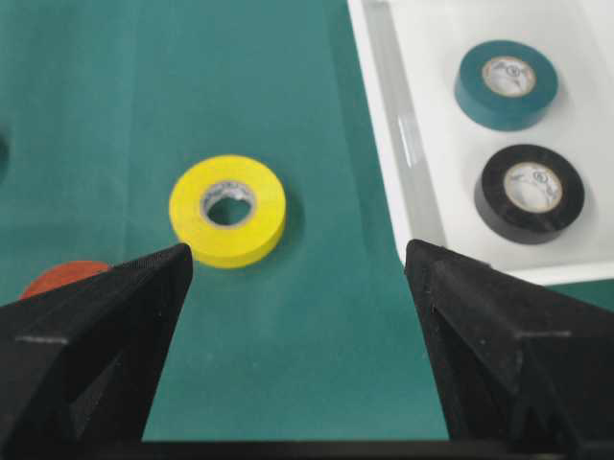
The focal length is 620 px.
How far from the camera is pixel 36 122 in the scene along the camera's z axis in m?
0.437

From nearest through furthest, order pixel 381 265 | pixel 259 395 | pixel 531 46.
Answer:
pixel 259 395
pixel 381 265
pixel 531 46

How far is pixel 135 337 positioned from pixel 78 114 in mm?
353

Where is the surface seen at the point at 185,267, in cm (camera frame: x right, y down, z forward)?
(-2.8, 0.7, 15.0)

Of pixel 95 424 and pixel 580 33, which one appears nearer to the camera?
pixel 95 424

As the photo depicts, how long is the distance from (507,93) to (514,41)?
0.044 metres

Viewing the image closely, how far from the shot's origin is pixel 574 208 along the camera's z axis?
38.6cm

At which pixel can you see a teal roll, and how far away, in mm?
[506, 83], 442 mm

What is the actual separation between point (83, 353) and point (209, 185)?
30.9 cm

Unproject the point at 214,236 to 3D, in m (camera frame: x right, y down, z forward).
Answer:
(-0.055, -0.003, 0.384)

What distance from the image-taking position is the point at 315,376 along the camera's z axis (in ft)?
1.184

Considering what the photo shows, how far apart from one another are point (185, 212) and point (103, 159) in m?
0.081

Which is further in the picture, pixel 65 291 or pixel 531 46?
pixel 531 46

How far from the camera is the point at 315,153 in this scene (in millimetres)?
430

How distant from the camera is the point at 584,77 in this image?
46.4 cm

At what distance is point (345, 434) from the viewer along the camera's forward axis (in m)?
0.347

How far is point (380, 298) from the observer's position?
383 mm

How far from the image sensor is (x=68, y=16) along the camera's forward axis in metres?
0.482
